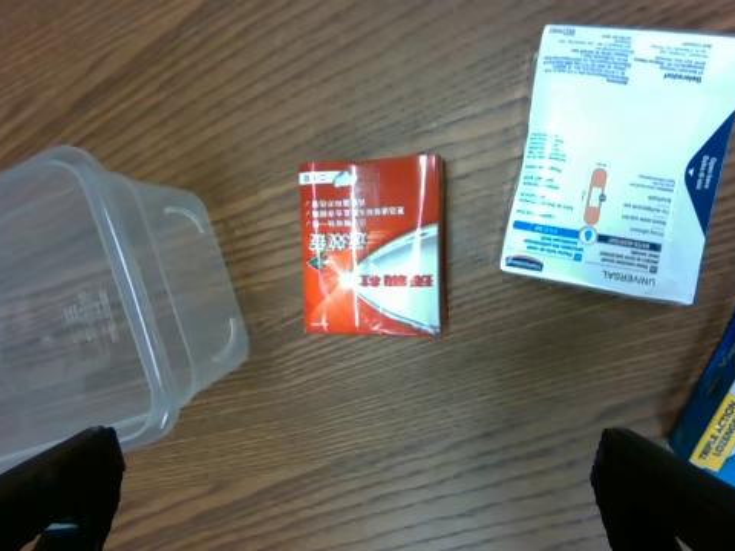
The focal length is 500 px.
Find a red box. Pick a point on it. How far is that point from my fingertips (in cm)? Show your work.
Where the fingertips would meet: pixel (349, 456), depth ≈ 9.5 cm
Red box: pixel (371, 199), depth ≈ 24.3 cm
Forward = object depth - fingertip depth = 24.3 - 9.5 = 14.8 cm
Right of the fingertips ≈ 1.0 cm
Down from the fingertips ≈ -7.1 cm
Straight-line distance = sqrt(forward^2 + right^2 + down^2) = sqrt(14.8^2 + 1.0^2 + (-7.1)^2) = 16.4 cm
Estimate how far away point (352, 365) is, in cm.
28.5
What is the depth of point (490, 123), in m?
0.254
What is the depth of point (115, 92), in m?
0.314
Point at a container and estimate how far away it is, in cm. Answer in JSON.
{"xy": [54, 322], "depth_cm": 34.2}
